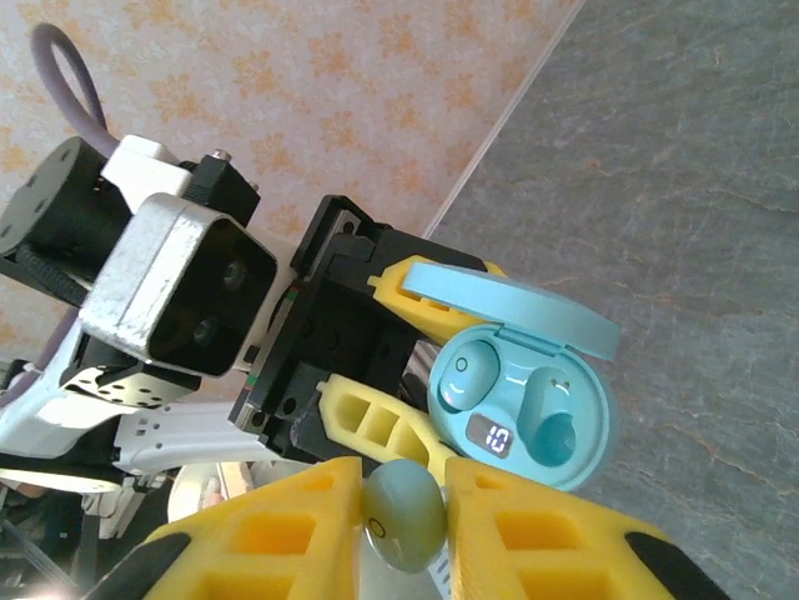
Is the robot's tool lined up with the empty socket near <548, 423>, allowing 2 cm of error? No.
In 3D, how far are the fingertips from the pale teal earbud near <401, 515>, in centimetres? 0.7
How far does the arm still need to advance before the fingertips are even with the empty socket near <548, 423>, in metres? 0.034
